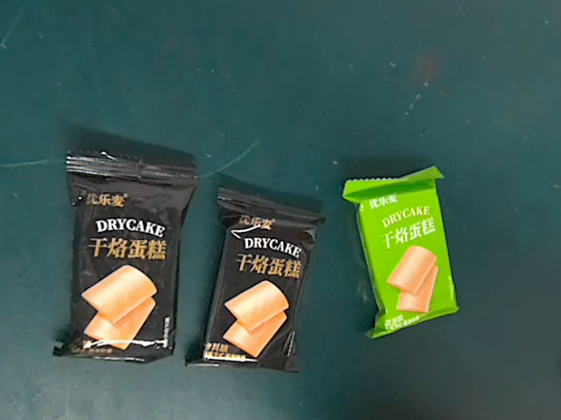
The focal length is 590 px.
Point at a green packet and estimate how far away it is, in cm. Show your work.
Location: (401, 225)
Endpoints: (391, 178), (414, 323)
Apparent size = √((414 - 391)² + (323 - 178)²) = 147 px
Real size ≈ 6.8 cm
Distance from the camera = focal length × real size / apparent size = 590 × 6.8 / 147 = 27.3 cm
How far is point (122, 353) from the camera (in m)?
0.245
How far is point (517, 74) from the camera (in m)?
0.318
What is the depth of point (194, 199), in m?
0.264
